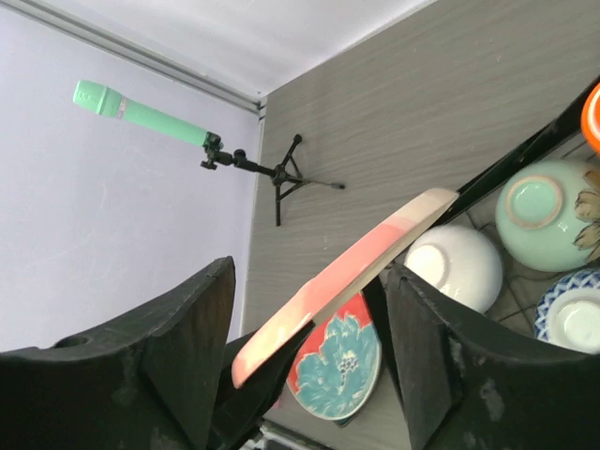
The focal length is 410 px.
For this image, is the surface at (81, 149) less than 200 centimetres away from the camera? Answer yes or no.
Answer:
Yes.
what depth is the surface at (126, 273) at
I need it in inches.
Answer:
32.1 inches from the camera.
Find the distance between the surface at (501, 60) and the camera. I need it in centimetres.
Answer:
Somewhere near 52.4 centimetres.
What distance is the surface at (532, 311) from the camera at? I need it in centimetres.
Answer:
About 41.8 centimetres from the camera.
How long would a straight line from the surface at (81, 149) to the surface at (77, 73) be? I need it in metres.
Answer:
Just about 0.150 metres.
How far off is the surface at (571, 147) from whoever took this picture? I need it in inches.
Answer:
The camera is 16.4 inches from the surface at (571, 147).
